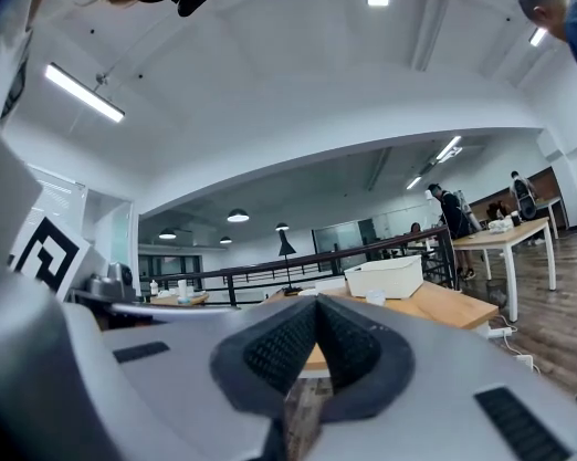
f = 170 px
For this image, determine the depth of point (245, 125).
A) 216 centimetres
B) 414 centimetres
A)
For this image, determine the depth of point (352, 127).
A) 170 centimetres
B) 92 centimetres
A)
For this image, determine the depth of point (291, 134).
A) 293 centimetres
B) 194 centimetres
B)
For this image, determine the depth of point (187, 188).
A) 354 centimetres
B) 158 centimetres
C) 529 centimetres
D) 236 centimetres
D)
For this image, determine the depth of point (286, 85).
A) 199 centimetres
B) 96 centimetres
A)
